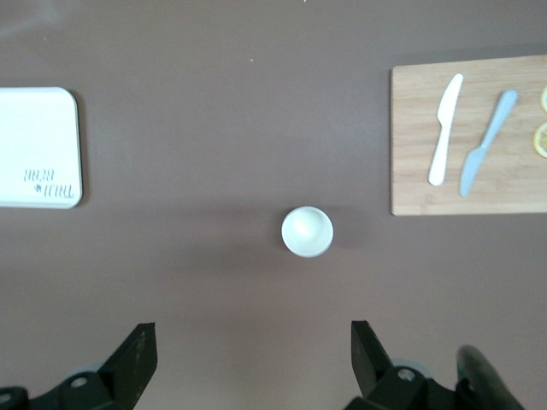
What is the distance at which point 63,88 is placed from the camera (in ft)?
1.972

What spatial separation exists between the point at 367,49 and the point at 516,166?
0.993 feet

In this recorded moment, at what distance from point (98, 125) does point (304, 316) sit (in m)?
0.515

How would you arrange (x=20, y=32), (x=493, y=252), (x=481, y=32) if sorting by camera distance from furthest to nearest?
(x=20, y=32) > (x=493, y=252) > (x=481, y=32)

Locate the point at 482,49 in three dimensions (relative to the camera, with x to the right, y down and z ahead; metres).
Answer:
(0.323, -0.246, 0.512)

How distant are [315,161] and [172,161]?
256mm

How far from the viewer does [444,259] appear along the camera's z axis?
560 millimetres

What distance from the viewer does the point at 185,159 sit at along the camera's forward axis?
59.1cm

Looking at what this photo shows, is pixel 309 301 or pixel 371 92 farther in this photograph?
pixel 309 301

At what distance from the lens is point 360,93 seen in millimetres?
542

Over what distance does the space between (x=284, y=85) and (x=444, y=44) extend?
0.852 ft

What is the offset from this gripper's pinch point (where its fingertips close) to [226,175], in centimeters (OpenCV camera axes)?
(-7.7, -11.4, 42.3)

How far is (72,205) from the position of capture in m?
0.623

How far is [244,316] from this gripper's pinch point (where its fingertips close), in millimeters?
478

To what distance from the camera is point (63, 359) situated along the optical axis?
677mm

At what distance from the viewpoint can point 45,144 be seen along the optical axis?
0.615 metres

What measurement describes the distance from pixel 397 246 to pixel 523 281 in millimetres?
214

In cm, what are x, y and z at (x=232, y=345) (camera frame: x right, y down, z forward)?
(-8.3, 26.5, 62.8)

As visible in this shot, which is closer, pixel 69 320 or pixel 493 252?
pixel 493 252

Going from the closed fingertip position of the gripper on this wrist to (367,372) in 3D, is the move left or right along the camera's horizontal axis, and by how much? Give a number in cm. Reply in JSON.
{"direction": "right", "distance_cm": 4.5}

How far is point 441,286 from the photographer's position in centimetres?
56.7

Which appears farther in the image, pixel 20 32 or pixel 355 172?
pixel 20 32

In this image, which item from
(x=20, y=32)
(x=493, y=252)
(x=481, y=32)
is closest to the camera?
(x=481, y=32)

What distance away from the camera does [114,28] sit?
57.6 centimetres

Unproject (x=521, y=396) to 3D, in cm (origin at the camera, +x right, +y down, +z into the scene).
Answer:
(43.0, 33.3, 57.4)

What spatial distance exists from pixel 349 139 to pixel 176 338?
495 mm

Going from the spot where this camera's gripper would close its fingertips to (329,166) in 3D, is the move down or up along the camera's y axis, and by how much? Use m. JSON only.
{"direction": "up", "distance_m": 0.127}
